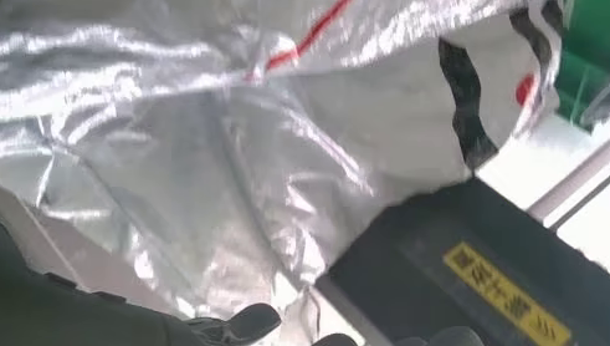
For this image, determine the depth of the point at x=91, y=281.
(A) 23.0 cm
(B) 34.0 cm
Answer:
(B) 34.0 cm
Checking: how far is the point at x=560, y=316 from my camera right now?
(A) 59.1 cm
(B) 31.7 cm
Answer:
(B) 31.7 cm
What's the range from the camera to the point at x=1, y=189?
(A) 51.8 cm
(B) 27.2 cm
Answer:
(B) 27.2 cm
I want to know how far the point at x=539, y=235 is from the camera.
(A) 64.1 cm
(B) 114.7 cm
(C) 35.8 cm
Answer:
(C) 35.8 cm
What's the camera's distance to the point at x=391, y=317?
(A) 90.1 cm
(B) 33.2 cm
(C) 54.7 cm
Answer:
(B) 33.2 cm
How far is the point at x=505, y=300 from me, looking through this camera?
(A) 32.9 cm
(B) 70.6 cm
(C) 324.7 cm
(D) 151.4 cm
Answer:
(A) 32.9 cm
What distance separates the point at x=507, y=230 from the camera?
(A) 36.4 cm
(B) 16.6 cm
Answer:
(A) 36.4 cm
